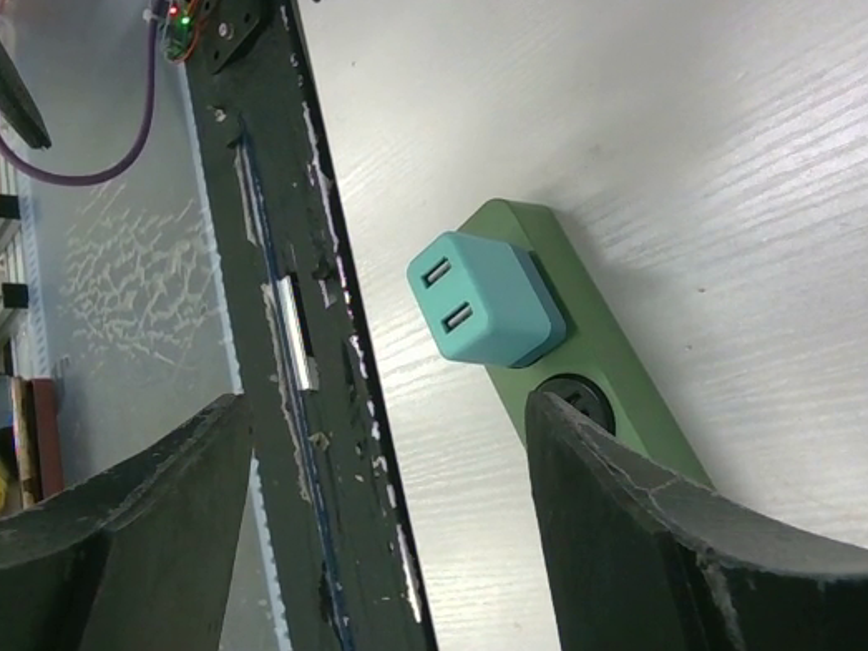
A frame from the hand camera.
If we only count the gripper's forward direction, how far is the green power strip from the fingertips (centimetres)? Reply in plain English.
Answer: Around 6.8 centimetres to go.
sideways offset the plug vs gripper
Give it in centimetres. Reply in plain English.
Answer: From here, 3.4 centimetres to the right.
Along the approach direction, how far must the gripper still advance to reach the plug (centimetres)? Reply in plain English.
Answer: 6.1 centimetres or so.
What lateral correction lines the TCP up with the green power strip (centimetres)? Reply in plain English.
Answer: Close to 7.2 centimetres to the right.
